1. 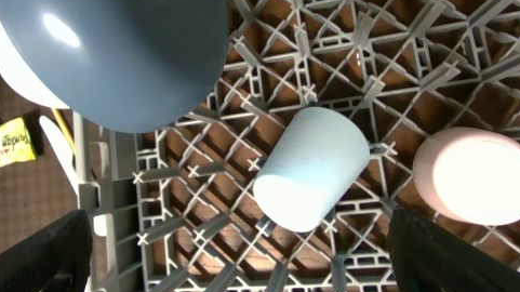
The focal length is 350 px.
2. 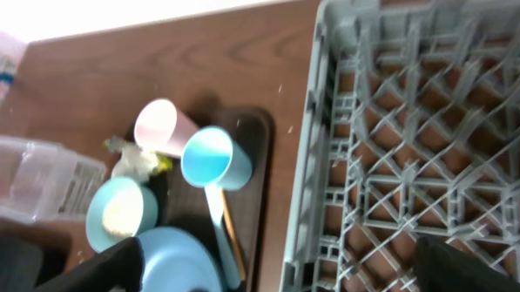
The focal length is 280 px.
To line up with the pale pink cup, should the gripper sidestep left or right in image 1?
right
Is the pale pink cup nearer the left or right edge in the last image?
left
